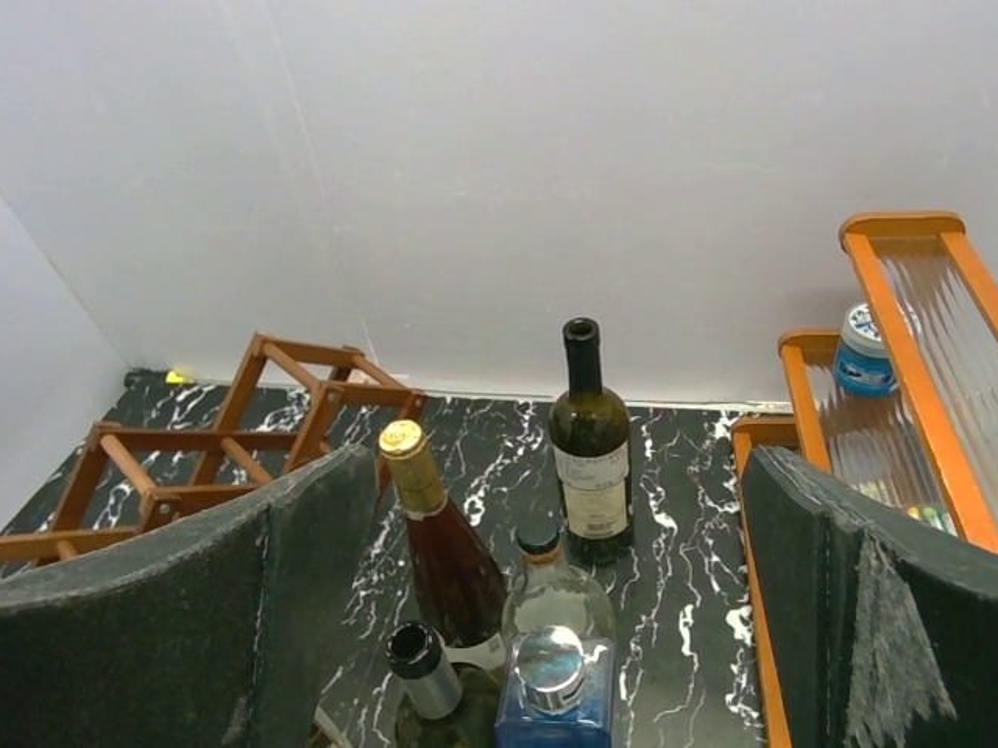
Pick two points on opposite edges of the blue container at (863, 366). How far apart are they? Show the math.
True size ≈ 8.2 cm
Edge pixels: (844, 319), (872, 397)
Size in the image = sqrt((872 - 844)^2 + (397 - 319)^2) = 83 px
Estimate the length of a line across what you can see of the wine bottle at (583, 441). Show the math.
True size ≈ 6.7 cm
Edge pixels: (552, 442), (627, 440)
Size in the image = sqrt((627 - 552)^2 + (442 - 440)^2) = 75 px
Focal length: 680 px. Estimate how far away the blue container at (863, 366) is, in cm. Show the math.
Depth = focal length * true size / size in the image = 680 * 8.2 / 83 = 67.2 cm
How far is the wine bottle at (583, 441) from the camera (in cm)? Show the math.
Depth = focal length * true size / size in the image = 680 * 6.7 / 75 = 60.7 cm
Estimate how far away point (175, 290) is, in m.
0.897
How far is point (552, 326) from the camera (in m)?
0.858
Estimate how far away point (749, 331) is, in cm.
82.5
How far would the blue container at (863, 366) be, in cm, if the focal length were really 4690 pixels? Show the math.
Depth = focal length * true size / size in the image = 4690 * 8.2 / 83 = 463.3 cm
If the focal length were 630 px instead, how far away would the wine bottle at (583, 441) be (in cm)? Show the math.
Depth = focal length * true size / size in the image = 630 * 6.7 / 75 = 56.3 cm
